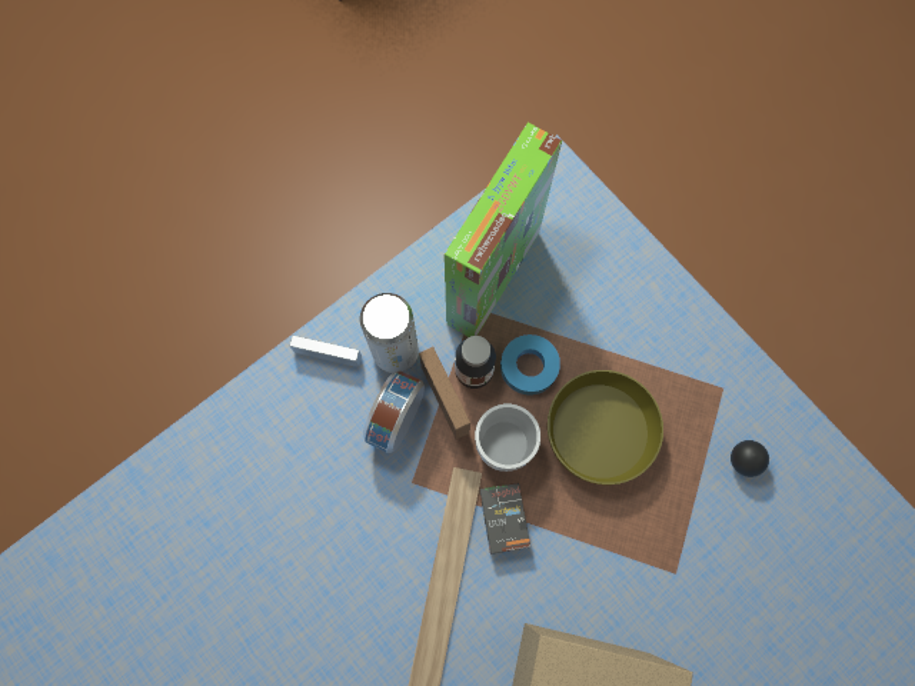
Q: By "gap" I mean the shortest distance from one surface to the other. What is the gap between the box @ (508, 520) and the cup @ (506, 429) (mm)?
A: 14 millimetres.
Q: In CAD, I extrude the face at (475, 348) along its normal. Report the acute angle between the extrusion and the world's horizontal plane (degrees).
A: 90°.
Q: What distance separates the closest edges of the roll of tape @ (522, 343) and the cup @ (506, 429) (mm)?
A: 30 millimetres.
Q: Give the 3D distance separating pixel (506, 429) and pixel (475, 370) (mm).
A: 90 millimetres.
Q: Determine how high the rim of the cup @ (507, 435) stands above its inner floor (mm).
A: 59 millimetres.
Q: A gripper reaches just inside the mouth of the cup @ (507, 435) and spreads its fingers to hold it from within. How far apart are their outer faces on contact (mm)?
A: 60 millimetres.
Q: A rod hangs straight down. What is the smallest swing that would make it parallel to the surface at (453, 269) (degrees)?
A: 0°.
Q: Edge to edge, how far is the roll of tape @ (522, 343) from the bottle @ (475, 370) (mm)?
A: 8 millimetres.
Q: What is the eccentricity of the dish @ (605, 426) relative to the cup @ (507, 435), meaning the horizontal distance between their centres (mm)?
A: 108 millimetres.
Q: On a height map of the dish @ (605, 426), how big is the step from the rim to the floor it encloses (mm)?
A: 32 millimetres.
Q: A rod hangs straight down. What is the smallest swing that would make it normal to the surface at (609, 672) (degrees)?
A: 0°.
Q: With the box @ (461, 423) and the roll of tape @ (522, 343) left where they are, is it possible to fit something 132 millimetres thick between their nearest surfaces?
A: No.
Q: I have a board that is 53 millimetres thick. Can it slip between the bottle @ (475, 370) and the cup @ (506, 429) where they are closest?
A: No.
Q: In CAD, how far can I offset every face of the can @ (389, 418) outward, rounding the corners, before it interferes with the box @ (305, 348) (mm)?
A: 48 millimetres.
